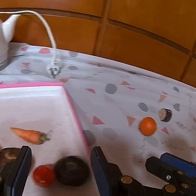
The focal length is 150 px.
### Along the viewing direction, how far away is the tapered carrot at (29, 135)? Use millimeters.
around 205 mm

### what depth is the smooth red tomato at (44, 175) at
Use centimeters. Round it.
around 16 cm

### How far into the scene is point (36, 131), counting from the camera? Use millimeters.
around 213 mm

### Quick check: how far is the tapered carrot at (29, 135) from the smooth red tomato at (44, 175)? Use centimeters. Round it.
around 7 cm

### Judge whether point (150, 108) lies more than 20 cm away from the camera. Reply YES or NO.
YES

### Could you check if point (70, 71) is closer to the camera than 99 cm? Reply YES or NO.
YES

